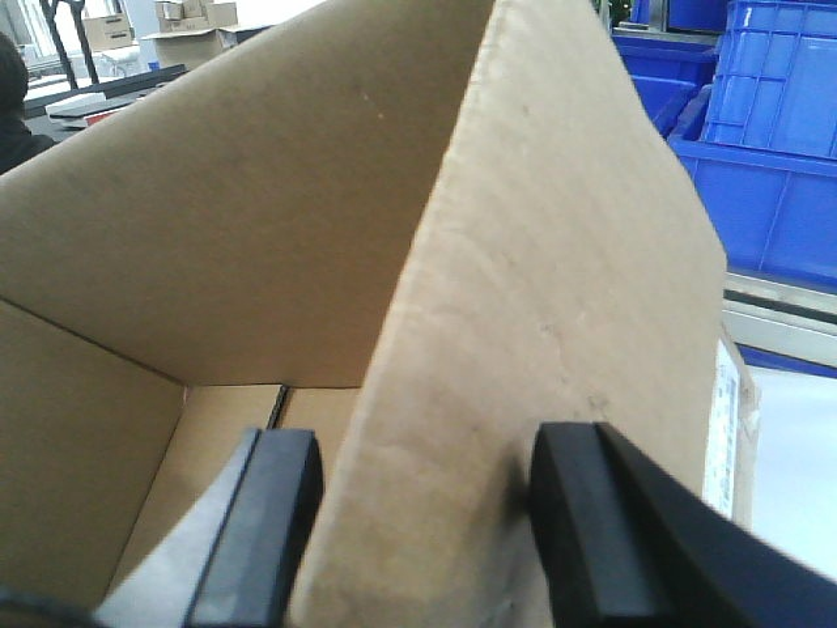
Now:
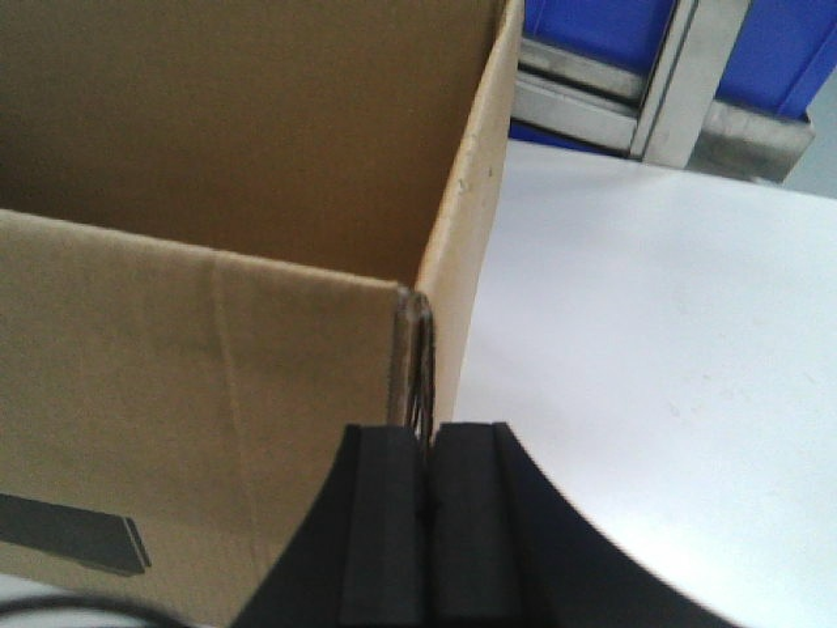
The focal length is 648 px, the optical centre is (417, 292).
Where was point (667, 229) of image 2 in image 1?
out of view
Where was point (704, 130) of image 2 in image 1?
out of view
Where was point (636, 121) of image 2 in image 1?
out of view
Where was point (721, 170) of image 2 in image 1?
out of view
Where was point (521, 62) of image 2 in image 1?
[750, 298]
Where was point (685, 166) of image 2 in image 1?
out of view
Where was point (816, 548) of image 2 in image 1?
out of view
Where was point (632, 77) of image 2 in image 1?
out of view
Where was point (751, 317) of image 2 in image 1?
out of view
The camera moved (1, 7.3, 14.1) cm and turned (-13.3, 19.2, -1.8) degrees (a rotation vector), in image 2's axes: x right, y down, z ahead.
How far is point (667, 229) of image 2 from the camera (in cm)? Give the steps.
Match in image 1: out of view, so can't triangulate
Estimated depth ≈ 64.1 cm
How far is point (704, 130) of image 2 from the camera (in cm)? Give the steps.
Match in image 1: out of view, so can't triangulate
Estimated depth ≈ 73.8 cm
